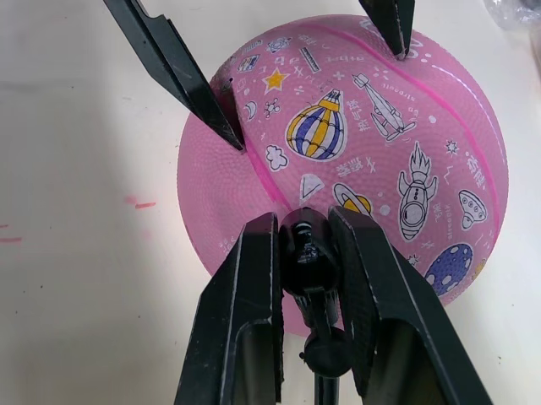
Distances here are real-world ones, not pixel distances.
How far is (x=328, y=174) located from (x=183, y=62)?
6.5cm

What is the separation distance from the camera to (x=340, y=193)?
0.108 metres

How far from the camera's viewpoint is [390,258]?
0.071 m

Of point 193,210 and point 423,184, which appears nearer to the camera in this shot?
point 423,184

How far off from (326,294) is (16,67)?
330mm

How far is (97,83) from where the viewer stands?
289 mm

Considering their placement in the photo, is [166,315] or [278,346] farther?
[166,315]

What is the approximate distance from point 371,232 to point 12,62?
0.340 metres

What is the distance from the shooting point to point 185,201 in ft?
0.510

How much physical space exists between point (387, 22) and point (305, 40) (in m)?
0.033

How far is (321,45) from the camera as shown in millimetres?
130

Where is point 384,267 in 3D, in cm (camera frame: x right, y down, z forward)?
(2.4, 1.4, 6.9)

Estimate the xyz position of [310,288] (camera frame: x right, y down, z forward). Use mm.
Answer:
(11, 22, 84)

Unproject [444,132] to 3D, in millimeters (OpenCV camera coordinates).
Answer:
(64, -25, 118)

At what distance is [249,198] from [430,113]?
0.073 metres

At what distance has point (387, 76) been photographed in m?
0.123

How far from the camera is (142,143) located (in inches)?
10.90

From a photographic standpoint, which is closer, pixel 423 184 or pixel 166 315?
pixel 423 184

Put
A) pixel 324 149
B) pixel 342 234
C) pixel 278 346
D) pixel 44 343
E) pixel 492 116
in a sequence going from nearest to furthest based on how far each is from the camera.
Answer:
1. pixel 278 346
2. pixel 342 234
3. pixel 324 149
4. pixel 492 116
5. pixel 44 343

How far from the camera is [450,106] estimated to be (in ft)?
0.405

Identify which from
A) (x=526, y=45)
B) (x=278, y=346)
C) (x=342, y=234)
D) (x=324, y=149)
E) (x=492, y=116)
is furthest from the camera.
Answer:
(x=526, y=45)

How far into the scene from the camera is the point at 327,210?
0.108 metres

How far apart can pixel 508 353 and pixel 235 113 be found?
0.311 meters
